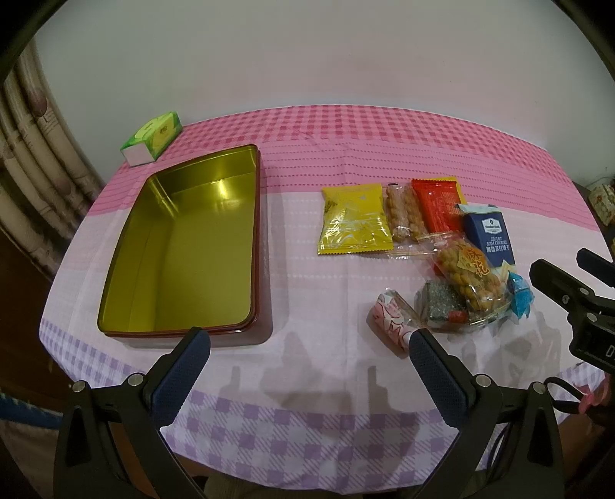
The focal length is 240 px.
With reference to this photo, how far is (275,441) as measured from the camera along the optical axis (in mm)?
144

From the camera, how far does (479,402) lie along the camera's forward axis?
0.05m

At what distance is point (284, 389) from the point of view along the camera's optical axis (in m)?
0.17

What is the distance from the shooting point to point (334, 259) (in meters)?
0.23

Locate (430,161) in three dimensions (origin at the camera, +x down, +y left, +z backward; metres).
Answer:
(-0.153, -0.189, -0.307)

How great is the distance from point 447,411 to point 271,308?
6.76 inches

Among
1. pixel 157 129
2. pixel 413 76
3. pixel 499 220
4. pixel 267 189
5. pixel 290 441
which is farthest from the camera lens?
pixel 157 129

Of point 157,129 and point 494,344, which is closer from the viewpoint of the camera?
point 494,344

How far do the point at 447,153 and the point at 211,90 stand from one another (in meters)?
0.51

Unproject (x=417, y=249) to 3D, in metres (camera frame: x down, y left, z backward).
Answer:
(-0.011, -0.111, -0.220)

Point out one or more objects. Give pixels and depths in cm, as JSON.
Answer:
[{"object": "open tin", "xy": [181, 250], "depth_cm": 25.7}]

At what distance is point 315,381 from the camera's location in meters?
0.17

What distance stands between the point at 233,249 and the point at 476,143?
48.1 cm

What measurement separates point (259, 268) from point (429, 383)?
142 millimetres

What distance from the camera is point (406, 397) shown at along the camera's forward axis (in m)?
0.15

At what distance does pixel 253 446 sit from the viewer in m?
0.14

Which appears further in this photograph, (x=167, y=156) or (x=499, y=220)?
(x=167, y=156)

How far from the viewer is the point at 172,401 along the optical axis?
6.3cm
